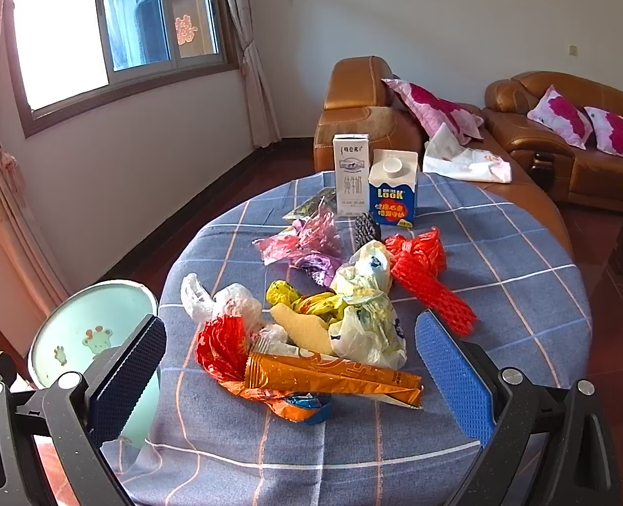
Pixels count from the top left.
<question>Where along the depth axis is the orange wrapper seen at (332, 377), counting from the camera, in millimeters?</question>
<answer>228 mm</answer>
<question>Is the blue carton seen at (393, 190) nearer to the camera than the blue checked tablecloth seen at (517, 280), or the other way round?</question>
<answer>the blue checked tablecloth</answer>
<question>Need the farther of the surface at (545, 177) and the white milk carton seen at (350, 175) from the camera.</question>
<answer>the surface at (545, 177)</answer>
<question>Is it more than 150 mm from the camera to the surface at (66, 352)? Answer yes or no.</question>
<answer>yes</answer>
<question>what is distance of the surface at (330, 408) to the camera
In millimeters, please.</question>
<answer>226 mm</answer>
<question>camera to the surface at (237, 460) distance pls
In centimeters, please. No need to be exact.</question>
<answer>20 cm</answer>
